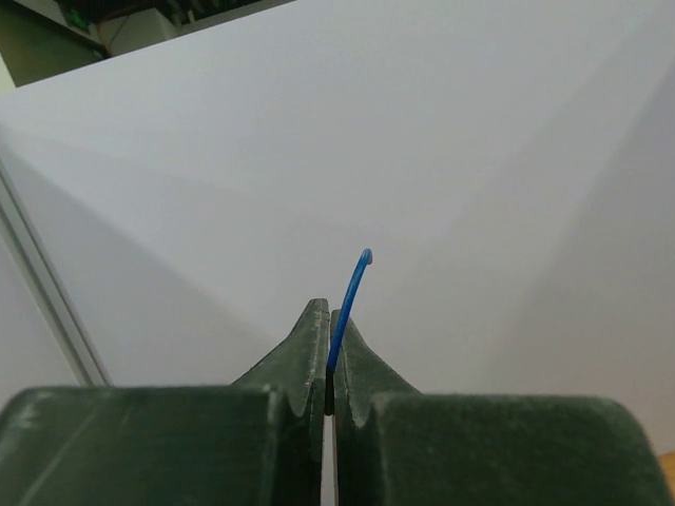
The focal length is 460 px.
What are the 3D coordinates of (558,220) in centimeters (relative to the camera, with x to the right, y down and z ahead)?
(35.0, -5.1, 72.4)

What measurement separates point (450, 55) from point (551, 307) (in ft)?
1.426

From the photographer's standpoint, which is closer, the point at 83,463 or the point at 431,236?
the point at 83,463

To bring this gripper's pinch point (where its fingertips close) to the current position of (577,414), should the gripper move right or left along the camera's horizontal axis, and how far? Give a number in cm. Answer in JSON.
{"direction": "right", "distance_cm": 2.0}

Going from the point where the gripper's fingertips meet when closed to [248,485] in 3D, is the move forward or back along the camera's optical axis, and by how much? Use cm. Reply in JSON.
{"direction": "back", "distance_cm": 11.7}

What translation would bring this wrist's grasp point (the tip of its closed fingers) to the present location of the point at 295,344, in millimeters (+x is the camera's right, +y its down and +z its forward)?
(-7, 1, -44)

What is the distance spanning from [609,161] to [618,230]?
0.115 metres

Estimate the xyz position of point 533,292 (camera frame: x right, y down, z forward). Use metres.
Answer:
(0.322, 0.065, 0.750)

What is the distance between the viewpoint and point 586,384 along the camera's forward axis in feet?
2.643

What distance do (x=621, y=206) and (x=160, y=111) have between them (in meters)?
0.716

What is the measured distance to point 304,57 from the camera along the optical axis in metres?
0.627

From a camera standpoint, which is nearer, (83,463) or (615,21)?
(83,463)

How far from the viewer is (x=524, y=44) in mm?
652

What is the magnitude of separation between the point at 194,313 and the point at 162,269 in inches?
3.28

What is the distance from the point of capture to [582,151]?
27.52 inches

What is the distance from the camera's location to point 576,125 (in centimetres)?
68.9

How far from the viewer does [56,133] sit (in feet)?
2.024

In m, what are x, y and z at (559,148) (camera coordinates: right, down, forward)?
(0.338, -0.160, 0.694)

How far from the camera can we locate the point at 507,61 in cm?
65.5

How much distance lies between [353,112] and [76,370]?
56.0 cm

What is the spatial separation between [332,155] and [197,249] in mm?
243

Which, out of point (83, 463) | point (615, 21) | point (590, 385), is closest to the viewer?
point (83, 463)

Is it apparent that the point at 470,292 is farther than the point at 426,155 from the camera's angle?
Yes

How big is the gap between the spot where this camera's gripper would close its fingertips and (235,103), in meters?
0.552

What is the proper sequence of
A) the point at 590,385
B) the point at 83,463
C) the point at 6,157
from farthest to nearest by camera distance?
the point at 590,385 → the point at 6,157 → the point at 83,463

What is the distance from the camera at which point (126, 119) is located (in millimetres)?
622

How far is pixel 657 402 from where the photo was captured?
2.725ft
